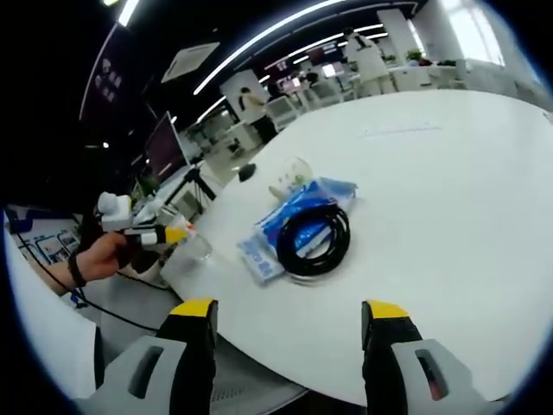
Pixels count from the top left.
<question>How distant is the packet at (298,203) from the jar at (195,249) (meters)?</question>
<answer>0.239 meters.</answer>
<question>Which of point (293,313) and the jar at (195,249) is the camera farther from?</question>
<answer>The jar at (195,249).</answer>
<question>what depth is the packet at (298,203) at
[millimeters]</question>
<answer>313 millimeters.</answer>
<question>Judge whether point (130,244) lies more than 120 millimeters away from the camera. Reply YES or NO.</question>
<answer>YES.</answer>
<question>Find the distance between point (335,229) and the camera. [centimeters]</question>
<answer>25.1 centimeters.</answer>
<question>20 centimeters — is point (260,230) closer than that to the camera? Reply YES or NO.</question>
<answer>NO.</answer>
